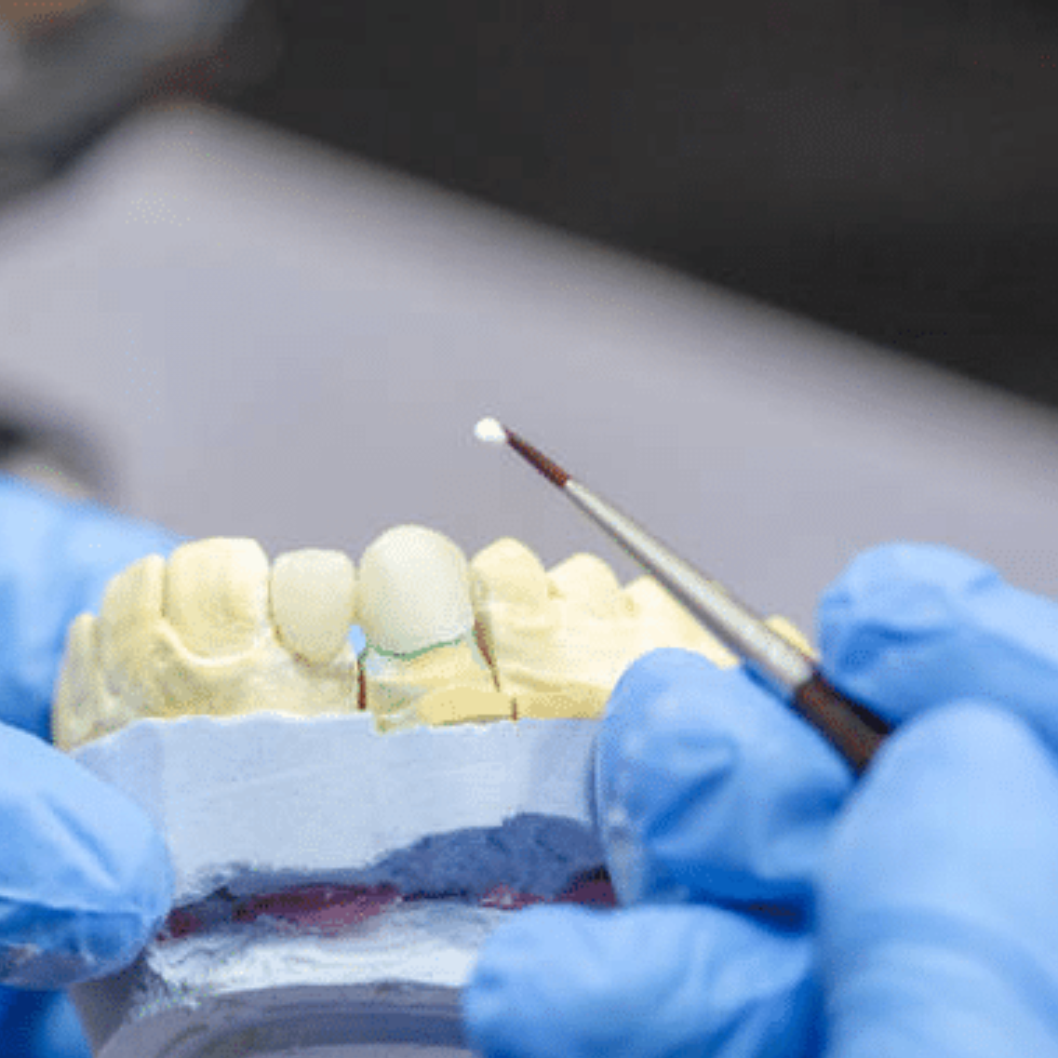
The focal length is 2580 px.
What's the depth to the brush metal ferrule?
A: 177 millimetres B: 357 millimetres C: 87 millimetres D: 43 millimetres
A
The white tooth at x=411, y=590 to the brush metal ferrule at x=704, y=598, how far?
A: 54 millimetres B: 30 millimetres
B
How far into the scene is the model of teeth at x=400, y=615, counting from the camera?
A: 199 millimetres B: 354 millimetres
A
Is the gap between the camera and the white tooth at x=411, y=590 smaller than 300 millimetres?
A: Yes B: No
A
